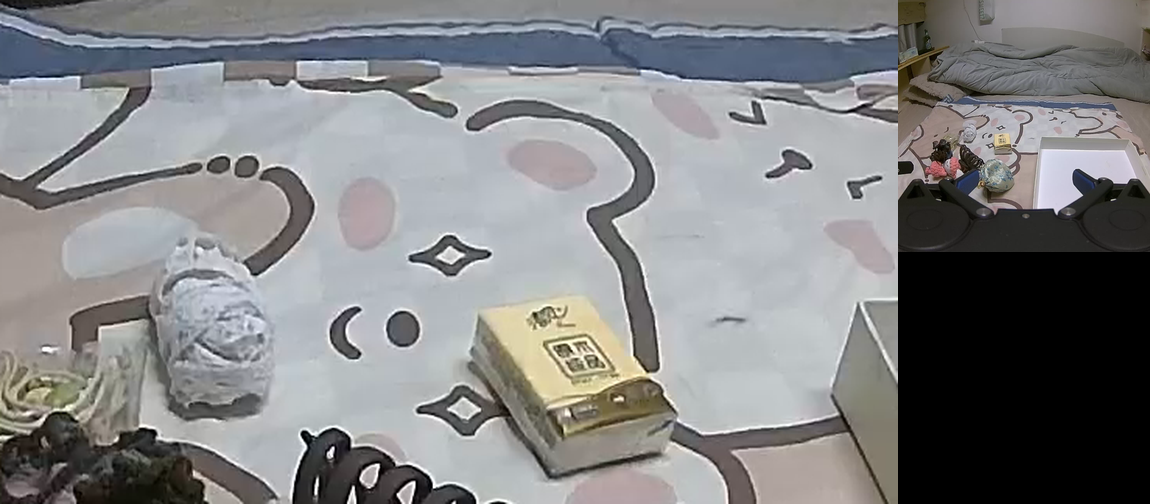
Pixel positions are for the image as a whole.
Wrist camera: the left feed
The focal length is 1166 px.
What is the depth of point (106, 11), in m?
0.760
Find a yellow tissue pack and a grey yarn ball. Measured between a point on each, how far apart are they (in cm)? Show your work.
Yellow tissue pack: pixel (565, 383), depth ~ 43.9 cm
Grey yarn ball: pixel (207, 319), depth ~ 46.2 cm
Difference across the image ~ 14.1 cm
Depth difference = 46.2 - 43.9 = 2.3 cm
Straight-line distance = sqrt(difference across the image**2 + depth difference**2) = sqrt(14.1**2 + 2.3**2) = 14.3 cm
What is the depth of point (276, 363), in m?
0.493
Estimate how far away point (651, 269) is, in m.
0.531
